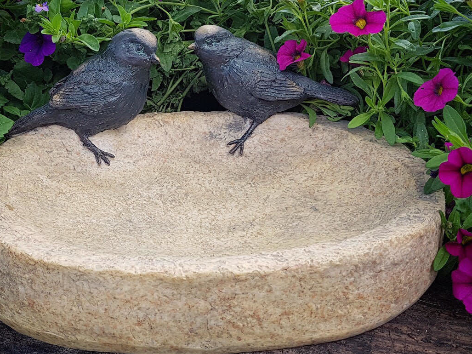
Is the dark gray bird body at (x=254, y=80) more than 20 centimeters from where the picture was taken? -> Yes
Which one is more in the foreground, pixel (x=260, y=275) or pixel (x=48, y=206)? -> Pixel (x=260, y=275)
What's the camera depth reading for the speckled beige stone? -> 47.1 centimeters
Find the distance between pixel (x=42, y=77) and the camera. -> 54.6 centimeters
